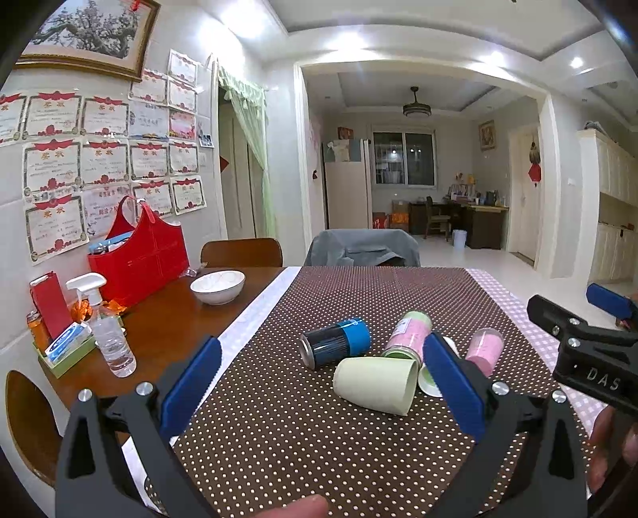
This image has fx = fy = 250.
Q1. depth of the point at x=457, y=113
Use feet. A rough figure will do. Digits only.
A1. 12

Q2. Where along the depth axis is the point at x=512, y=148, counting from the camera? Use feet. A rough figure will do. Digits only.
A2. 9

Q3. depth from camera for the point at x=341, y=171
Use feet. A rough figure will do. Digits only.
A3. 12

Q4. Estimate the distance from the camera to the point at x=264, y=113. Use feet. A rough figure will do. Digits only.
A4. 7

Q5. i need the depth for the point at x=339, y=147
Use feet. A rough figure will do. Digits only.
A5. 12

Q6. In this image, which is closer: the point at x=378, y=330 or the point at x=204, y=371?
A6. point at x=204, y=371

